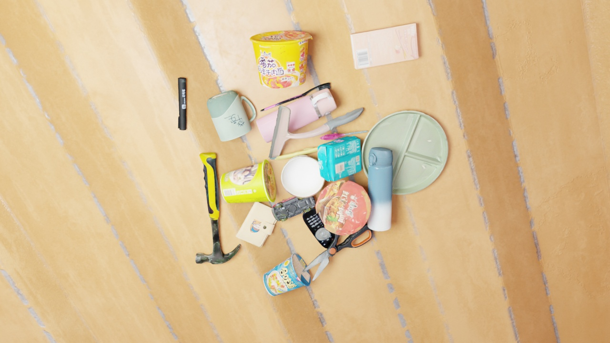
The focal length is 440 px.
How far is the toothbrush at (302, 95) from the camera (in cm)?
110.2
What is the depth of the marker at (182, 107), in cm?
109.6
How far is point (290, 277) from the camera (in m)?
1.18
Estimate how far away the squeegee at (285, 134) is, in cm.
107.7
